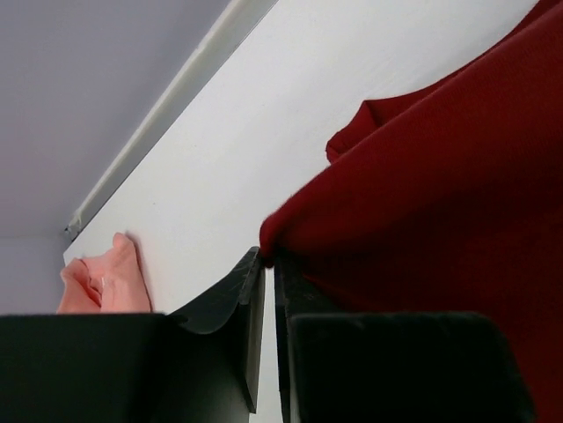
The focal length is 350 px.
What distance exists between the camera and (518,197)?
0.134 m

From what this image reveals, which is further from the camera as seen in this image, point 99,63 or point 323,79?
point 99,63

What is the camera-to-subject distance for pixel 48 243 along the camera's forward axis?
567 mm

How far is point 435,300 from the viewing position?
159 mm

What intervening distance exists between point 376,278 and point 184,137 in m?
0.224

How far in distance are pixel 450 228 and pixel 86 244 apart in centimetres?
48.4

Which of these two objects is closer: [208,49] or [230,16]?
[230,16]

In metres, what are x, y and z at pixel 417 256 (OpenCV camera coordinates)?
(0.062, 0.018, 0.158)

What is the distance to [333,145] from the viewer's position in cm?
20.7

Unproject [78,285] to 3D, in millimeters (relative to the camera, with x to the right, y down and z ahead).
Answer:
(-269, 90, 447)

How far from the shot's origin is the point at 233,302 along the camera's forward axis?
8.8 centimetres

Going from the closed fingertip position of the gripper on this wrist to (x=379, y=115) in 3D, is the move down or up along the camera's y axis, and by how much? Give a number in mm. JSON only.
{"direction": "up", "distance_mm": 71}

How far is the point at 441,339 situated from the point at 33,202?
55.0 centimetres

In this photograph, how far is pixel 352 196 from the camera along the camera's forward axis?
137 millimetres

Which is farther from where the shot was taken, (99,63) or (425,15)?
(99,63)

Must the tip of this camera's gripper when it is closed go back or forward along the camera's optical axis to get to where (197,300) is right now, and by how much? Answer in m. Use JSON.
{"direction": "back", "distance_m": 0.059}

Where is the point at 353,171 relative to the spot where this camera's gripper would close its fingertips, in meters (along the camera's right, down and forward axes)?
(0.033, -0.034, -0.013)

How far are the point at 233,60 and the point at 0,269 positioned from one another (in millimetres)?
501

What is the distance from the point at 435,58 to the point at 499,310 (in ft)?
0.398

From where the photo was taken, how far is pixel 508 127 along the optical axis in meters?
0.118

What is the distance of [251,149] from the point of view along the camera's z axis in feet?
0.841

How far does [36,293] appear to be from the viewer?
1.733 ft

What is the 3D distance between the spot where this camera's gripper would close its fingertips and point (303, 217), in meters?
0.024

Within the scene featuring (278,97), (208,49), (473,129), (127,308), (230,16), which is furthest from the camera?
(127,308)

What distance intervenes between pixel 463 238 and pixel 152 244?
30.3 cm

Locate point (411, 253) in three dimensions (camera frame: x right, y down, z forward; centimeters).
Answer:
(5.9, 1.7, 15.8)

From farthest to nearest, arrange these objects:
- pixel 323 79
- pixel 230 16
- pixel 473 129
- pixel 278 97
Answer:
pixel 230 16
pixel 278 97
pixel 323 79
pixel 473 129
